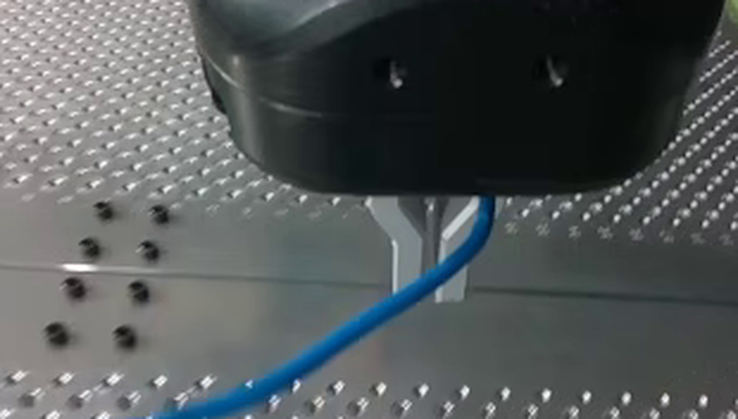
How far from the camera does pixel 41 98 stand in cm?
48.8

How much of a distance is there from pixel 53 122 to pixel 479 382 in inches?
12.37

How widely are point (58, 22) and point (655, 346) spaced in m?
0.487

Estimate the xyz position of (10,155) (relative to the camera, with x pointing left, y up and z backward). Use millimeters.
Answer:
(212, 31, -435)

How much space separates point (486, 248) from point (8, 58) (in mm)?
362

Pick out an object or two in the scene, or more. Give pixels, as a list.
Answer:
- blue cable [341, 344]

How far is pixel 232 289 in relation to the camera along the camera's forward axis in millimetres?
371

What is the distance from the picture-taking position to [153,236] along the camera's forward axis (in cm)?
39.5

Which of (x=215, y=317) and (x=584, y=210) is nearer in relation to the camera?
(x=215, y=317)

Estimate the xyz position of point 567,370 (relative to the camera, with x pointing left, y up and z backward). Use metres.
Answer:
(-0.099, -0.080, -0.354)

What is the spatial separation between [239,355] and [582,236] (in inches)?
8.77

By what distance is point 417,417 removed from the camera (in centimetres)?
32.1

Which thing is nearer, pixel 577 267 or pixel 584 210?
pixel 577 267

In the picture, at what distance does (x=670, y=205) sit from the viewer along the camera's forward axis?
0.477m

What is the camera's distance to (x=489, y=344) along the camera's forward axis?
1.186 feet

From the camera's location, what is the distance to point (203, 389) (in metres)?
0.321

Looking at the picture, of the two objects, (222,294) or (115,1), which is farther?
(115,1)

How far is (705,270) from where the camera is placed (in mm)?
429
